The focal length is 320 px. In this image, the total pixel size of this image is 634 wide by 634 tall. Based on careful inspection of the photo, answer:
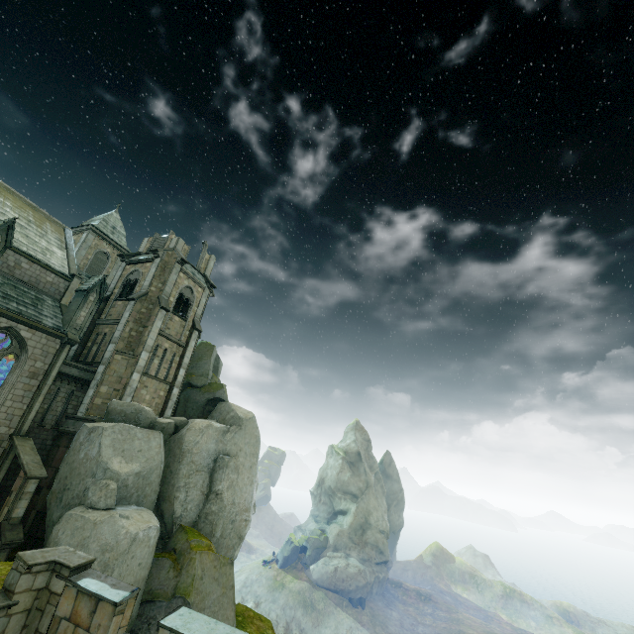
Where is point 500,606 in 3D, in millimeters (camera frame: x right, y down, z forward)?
(35615, 56158, 61438)

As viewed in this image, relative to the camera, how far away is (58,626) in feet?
26.3

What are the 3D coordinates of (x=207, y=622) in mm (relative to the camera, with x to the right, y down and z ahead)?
(-2522, 7042, 7305)

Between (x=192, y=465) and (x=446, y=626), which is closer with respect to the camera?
(x=192, y=465)

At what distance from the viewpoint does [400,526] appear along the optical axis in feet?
230

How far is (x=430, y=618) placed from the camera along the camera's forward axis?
50.7m

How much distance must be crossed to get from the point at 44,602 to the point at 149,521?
950 centimetres

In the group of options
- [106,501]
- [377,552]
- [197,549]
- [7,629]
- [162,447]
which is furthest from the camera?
[377,552]

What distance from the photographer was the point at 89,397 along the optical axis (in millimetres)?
21859

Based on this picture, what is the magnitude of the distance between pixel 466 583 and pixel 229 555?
6959 centimetres

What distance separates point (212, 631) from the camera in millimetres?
7055

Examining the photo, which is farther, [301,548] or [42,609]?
[301,548]

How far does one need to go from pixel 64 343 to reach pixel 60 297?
16.0ft

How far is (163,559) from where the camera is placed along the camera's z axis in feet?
58.7

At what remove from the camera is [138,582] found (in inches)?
631

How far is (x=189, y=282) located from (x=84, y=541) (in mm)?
19790

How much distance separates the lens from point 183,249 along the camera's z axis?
97.7 ft

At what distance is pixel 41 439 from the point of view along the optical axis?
20.2 metres

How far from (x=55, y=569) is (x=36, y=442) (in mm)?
15385

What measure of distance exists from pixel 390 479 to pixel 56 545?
70247 millimetres

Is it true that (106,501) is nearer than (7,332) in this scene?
Yes

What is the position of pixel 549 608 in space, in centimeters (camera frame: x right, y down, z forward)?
(4495, 5646, 6134)

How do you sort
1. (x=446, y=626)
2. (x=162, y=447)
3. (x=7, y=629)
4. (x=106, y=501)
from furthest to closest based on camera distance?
1. (x=446, y=626)
2. (x=162, y=447)
3. (x=106, y=501)
4. (x=7, y=629)
